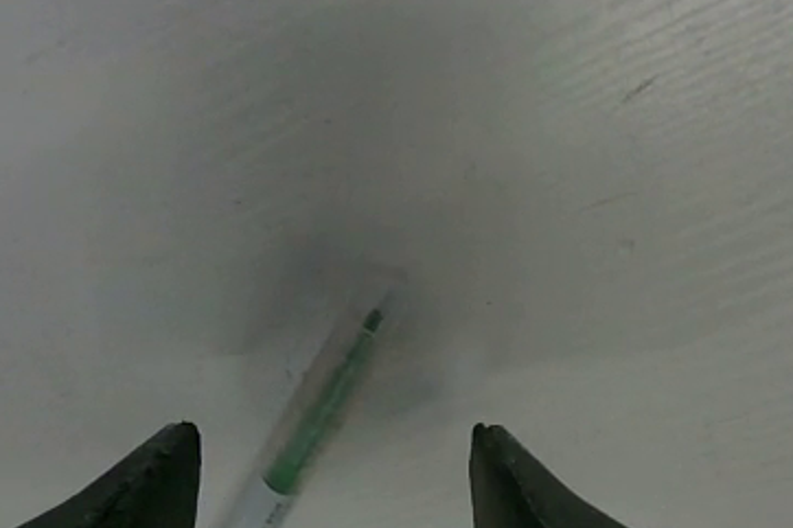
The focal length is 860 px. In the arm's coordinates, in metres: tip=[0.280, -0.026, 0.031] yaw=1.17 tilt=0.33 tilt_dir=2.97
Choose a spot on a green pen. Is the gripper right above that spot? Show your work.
Green pen: pixel (277, 478)
Going straight down, the gripper lands at: (359, 366)
Offset right in the image ≈ -0.018 m
Offset up in the image ≈ -0.029 m
Image right, in the arm's axes = (cos(yaw), sin(yaw)) = (cos(1.17), sin(1.17)) = (0.390, 0.921)
Image up, in the arm's axes = (-sin(yaw), cos(yaw)) = (-0.921, 0.390)
Move = offset right × image right + offset up × image up = -0.018 × (0.390, 0.921) + (-0.029) × (-0.921, 0.390) = (0.020, -0.028) m
Target = tip + move = (0.280, -0.026) + (0.020, -0.028) = (0.300, -0.054) m
Length of the move = √(0.020² + (-0.028)²) = 0.034 m
Lined up (within 0.02 m)? 0.034 ≥ 0.02, so no
